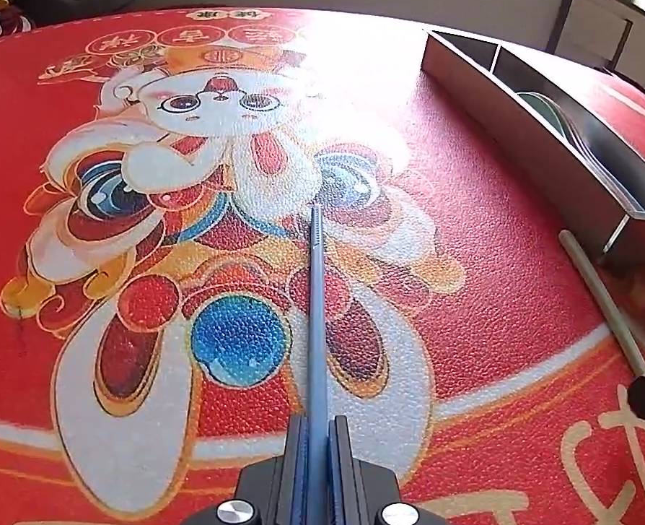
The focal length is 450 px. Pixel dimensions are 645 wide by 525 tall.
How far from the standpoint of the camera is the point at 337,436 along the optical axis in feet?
0.350

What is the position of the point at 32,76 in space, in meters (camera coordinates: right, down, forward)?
(-0.261, -0.179, 0.318)

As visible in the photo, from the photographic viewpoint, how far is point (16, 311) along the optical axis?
0.144 metres

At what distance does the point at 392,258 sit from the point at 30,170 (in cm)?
20.4

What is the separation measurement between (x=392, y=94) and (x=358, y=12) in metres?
1.049

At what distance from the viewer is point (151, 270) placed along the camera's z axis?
0.553 ft

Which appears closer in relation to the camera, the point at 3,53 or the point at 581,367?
the point at 581,367

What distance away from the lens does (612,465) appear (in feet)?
0.423

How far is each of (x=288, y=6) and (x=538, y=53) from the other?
0.799m

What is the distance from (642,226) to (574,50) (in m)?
1.582

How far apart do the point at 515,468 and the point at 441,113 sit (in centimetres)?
26.5

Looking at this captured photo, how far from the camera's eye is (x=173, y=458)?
116 mm

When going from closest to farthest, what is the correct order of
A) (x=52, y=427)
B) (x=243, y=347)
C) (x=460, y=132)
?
(x=52, y=427) < (x=243, y=347) < (x=460, y=132)

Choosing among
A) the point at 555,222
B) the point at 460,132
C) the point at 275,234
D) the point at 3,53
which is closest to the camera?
the point at 275,234

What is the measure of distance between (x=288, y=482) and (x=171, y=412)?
0.057m

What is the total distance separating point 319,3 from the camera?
114.1cm

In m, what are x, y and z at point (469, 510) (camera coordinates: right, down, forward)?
(0.046, 0.074, 0.115)

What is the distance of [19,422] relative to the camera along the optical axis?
0.373 feet

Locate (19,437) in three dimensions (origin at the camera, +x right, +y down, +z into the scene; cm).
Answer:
(-9.8, 5.3, 11.0)

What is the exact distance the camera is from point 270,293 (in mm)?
168

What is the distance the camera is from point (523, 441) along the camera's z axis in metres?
0.134

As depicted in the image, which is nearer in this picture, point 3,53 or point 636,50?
point 3,53

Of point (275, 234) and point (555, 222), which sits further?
point (555, 222)
